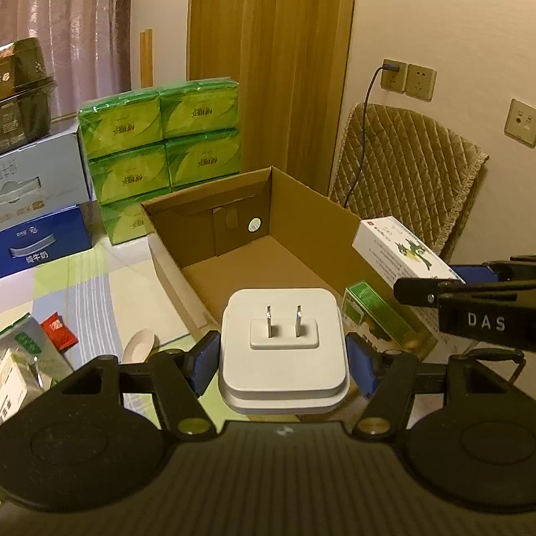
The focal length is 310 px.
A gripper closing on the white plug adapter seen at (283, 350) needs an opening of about 55 millimetres.
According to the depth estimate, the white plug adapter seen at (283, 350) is 131 millimetres from the camera.
